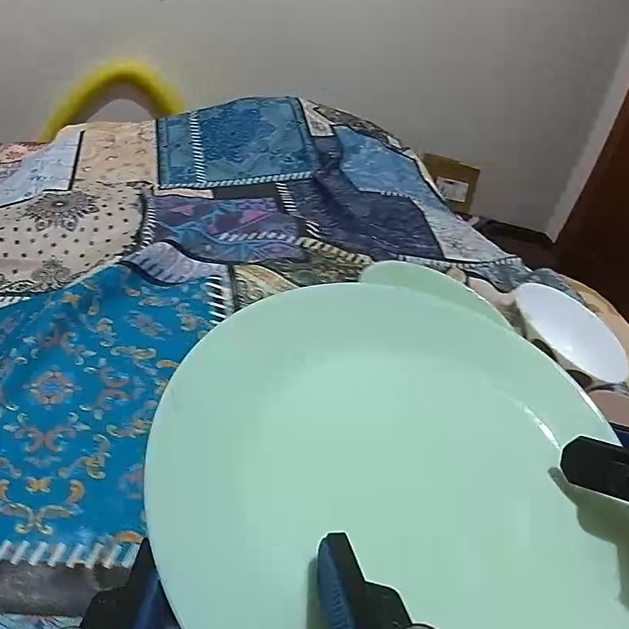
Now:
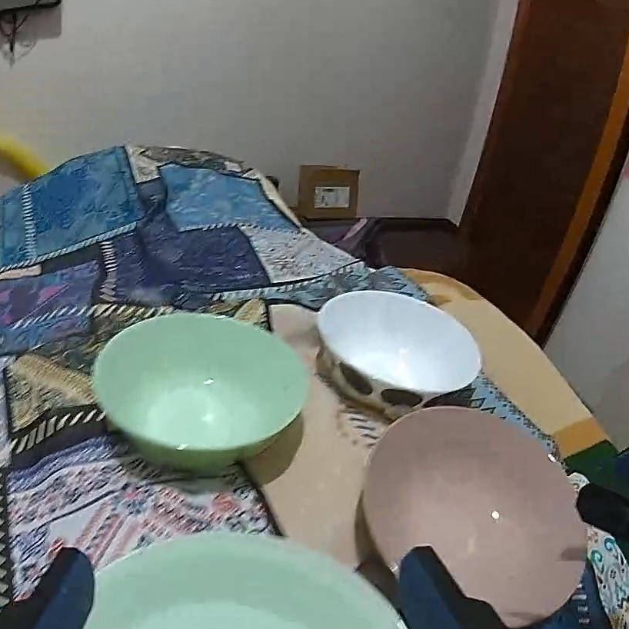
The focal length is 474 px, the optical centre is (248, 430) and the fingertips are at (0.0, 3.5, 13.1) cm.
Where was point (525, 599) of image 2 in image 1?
out of view
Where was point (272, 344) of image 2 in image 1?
[491, 309]
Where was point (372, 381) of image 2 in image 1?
[561, 359]
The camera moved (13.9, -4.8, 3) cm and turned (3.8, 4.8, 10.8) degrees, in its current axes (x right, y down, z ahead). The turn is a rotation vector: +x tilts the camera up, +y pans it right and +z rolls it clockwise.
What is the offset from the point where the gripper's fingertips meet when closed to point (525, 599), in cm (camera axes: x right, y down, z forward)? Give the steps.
In image 1: out of view, so can't triangulate
Depth by eye ~ 23.5 cm
Right of the camera ~ 16.5 cm
Down from the camera ~ 10.1 cm
From the fingertips = (right, down, depth) - fingertips = (16.5, 10.1, 23.5) - (0.0, 3.5, 13.1) = (16.5, 6.6, 10.4) cm
Between the fingers? no
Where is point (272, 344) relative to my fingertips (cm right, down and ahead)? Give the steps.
In image 1: (491, 309)
Lens distortion: too large to triangulate
Depth by eye ~ 35.7 cm
Right of the camera = (x - centre x) * depth / focal length = (272 - 248) * 35.7 / 474 = 1.8 cm
Down from the camera = (y - centre y) * depth / focal length = (344 - 430) * 35.7 / 474 = -6.5 cm
From the fingertips = (right, down, depth) - fingertips = (1.8, -6.5, 35.7) - (0.0, 3.5, 13.1) = (1.8, -10.0, 22.6) cm
Between the fingers? no
